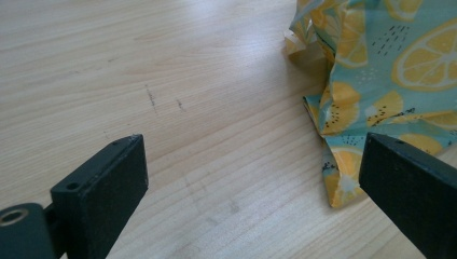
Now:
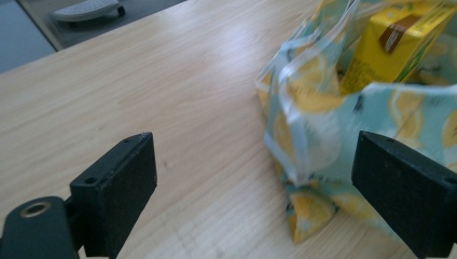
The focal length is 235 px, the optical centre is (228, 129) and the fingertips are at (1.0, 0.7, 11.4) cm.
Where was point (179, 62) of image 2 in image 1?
[207, 10]
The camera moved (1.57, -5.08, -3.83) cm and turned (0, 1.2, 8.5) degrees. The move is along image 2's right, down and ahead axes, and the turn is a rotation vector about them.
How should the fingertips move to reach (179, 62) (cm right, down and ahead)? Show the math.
Same point in image 1: (207, 10)
Lens distortion: small
Corrected for the turn = (207, 10) rotated by (0, -1.2, -8.5) degrees = (185, 14)
Parallax in y = 14 − 62 = -48 px
Pixels from centre = 14 − 129 = -115 px
Depth = (focal length × move down − pixels from centre × move ahead) ÷ parallax = (235 × (-5.08) − (-115) × (-3.83)) ÷ (-48) = (-1193.8 − 440.45) ÷ (-48) = -1634.25 ÷ (-48) = 34.0 cm
Right of the camera ≈ -7.2 cm
Down from the camera ≈ -9.8 cm
From the fingertips = (right, down, depth) − fingertips = (-7.2, -9.8, 34.0) − (1.0, 0.7, 11.4) = (-8.2, -10.5, 22.6) cm
Between the fingers? no
